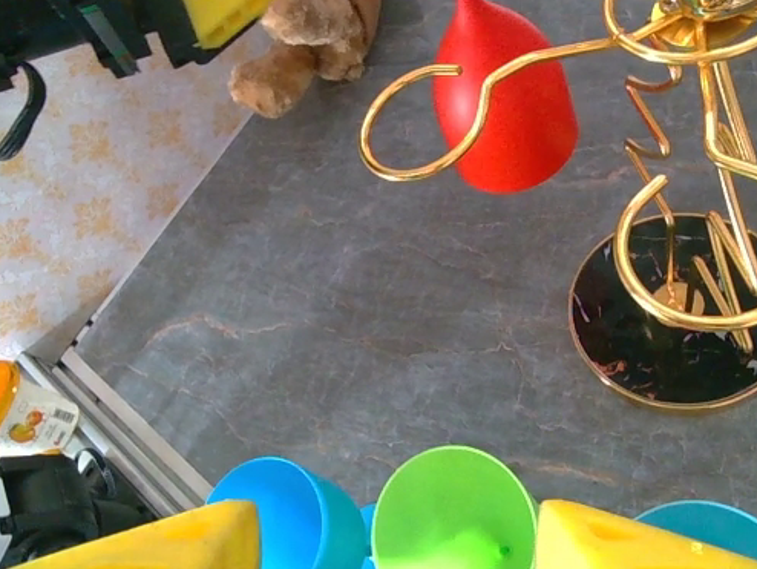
In the plane perpendicular to the gripper's axis, the tool must move to align with the green cup at [454, 539] by three centimetres right and twenty-one centimetres down.
Projected onto the approach axis, the distance from the fingertips to the green cup at [454, 539] comes to nineteen centimetres.
With respect to the gripper tips, the lateral displacement of the blue cup at [310, 523] is six centimetres left.
From the lens, the blue cup at [310, 523] is about thirty-eight centimetres away.
